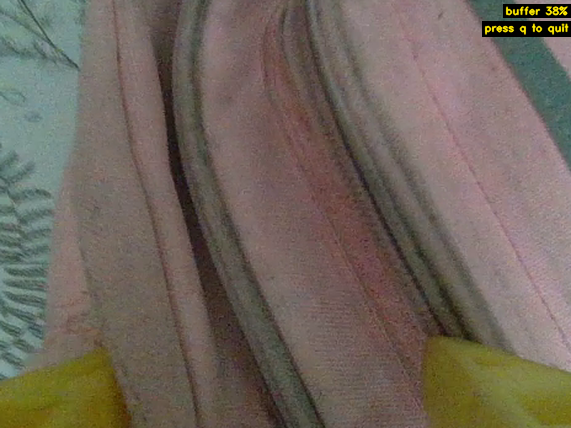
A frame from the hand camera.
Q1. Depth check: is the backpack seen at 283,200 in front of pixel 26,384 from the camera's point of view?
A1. no

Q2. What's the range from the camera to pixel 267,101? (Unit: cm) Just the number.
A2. 11.0

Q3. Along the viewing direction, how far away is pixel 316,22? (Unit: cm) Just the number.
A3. 10.0

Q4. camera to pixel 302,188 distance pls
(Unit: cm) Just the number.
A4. 10.8

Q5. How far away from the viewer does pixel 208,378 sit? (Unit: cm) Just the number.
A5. 9.1

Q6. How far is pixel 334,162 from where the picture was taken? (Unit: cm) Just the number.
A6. 10.5

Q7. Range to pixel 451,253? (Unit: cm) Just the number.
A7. 9.9

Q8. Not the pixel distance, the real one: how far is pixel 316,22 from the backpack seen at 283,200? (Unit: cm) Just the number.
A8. 3.9

